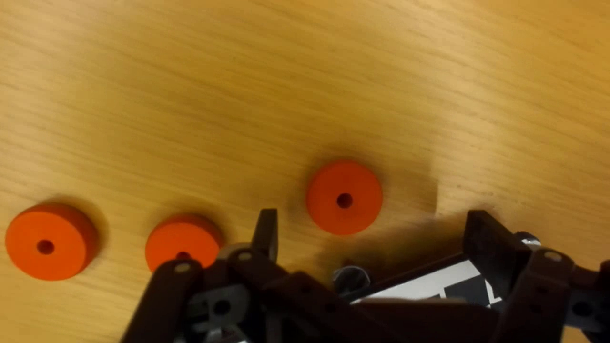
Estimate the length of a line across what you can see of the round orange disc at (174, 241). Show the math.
Physical span ≈ 3.3 cm
Opposite edges: (146, 244), (220, 238)
Apparent span = √((220 − 146)² + (244 − 238)²) = 74 px
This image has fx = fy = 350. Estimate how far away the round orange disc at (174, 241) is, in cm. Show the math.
Distance = focal length × physical span ÷ apparent span = 350 × 3.3 ÷ 74 = 15.6 cm
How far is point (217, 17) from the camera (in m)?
0.146
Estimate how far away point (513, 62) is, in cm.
15.9
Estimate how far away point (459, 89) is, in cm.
16.1
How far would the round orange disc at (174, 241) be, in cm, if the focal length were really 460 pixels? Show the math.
Distance = focal length × physical span ÷ apparent span = 460 × 3.3 ÷ 74 = 20.5 cm
